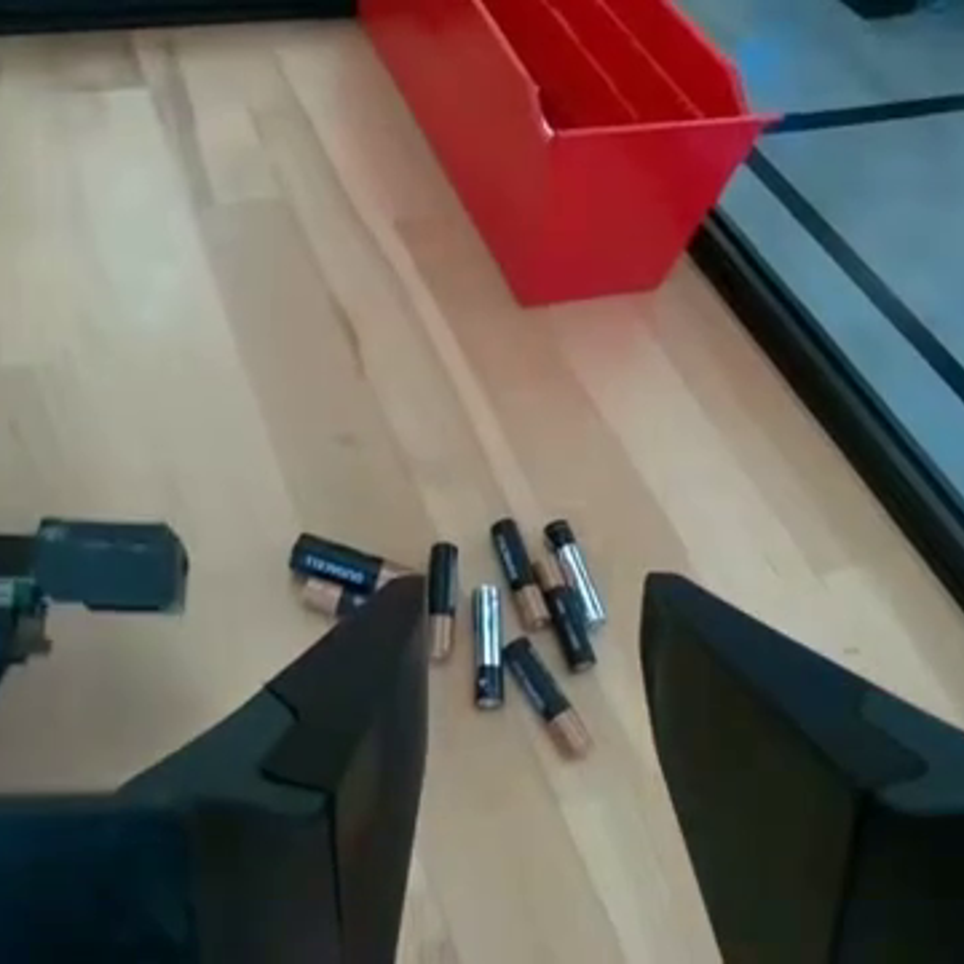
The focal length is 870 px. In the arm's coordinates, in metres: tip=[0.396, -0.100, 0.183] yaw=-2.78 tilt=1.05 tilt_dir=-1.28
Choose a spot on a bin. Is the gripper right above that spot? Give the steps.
Bin: pixel (574, 95)
Where the gripper would land: (407, 940)
Offset right in the picture ~ 0.070 m
Offset up in the picture ~ 0.412 m
Picture right, in the arm's axes = (cos(yaw), sin(yaw)) = (cos(-2.78), sin(-2.78)) = (-0.935, -0.354)
Picture up, in the arm's axes = (-sin(yaw), cos(yaw)) = (0.354, -0.935)
Move = offset right * picture right + offset up * picture up = 0.070 * (-0.935, -0.354) + 0.412 * (0.354, -0.935) = (0.080, -0.410) m
Target = tip + move = (0.396, -0.100) + (0.080, -0.410) = (0.476, -0.510) m
Distance to move = sqrt(0.080**2 + (-0.410)**2) = 0.418 m
Lined up (within 0.02 m)? 0.418 >= 0.02, so no
